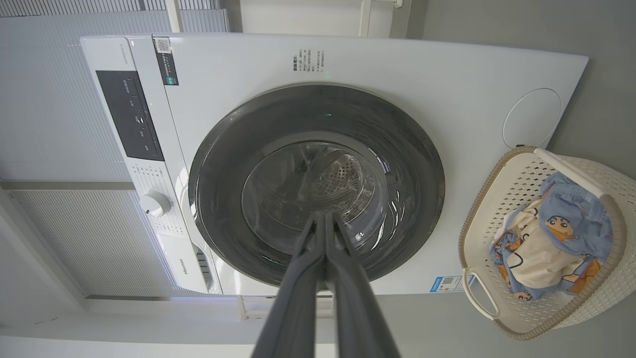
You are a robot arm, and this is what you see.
Question: Estimate depth: pixel [513, 165].
Answer: 428 mm

Question: Estimate depth: pixel [282, 261].
Answer: 549 mm

Question: Estimate depth: pixel [517, 123].
Answer: 411 mm

Question: Estimate depth: pixel [168, 146].
Answer: 414 mm

Question: Estimate depth: pixel [450, 139].
Answer: 426 mm

